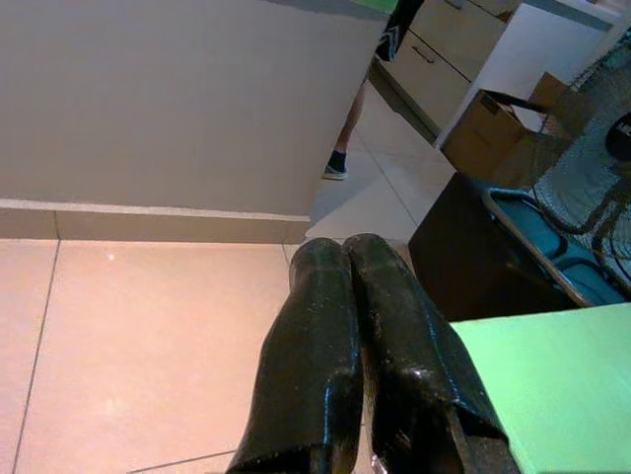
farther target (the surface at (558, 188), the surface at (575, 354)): The surface at (558, 188).
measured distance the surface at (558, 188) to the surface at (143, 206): 954mm.
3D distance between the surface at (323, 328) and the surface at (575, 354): 371mm.
